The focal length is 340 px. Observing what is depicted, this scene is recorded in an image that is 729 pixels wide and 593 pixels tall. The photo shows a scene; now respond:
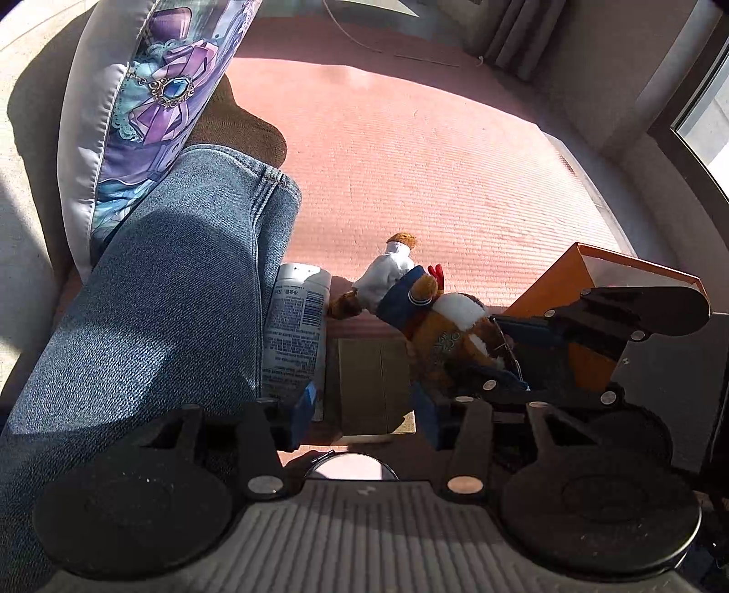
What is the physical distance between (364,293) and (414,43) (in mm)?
854

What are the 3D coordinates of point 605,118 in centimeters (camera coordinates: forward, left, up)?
(64.9, -65.2, 50.7)

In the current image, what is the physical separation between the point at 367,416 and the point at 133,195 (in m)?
0.216

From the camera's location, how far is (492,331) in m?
0.191

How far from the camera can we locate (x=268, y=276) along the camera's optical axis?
0.251 m

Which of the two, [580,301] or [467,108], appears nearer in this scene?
[580,301]

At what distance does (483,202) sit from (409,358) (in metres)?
0.281

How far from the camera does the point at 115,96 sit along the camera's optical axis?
12.0cm

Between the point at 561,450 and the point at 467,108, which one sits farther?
the point at 467,108

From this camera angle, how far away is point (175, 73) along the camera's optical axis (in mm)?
133

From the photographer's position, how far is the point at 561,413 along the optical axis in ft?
0.278

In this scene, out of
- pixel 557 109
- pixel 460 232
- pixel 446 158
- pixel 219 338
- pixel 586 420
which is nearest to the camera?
pixel 586 420

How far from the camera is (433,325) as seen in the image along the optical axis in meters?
0.203

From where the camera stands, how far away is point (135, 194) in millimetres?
190

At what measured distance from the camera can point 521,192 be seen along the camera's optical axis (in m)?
0.444

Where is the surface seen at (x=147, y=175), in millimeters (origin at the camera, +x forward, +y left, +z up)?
(187, 151, 89)

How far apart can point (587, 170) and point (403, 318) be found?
0.685 metres

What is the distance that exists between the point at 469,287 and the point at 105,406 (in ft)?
1.019

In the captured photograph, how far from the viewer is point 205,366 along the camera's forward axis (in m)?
0.134

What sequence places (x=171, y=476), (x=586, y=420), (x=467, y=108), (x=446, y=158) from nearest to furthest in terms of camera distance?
(x=171, y=476), (x=586, y=420), (x=446, y=158), (x=467, y=108)

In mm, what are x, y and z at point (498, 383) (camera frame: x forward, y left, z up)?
(165, -69, -41)

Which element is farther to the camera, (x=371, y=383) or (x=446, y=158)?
(x=446, y=158)

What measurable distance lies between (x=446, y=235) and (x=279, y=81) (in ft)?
1.256
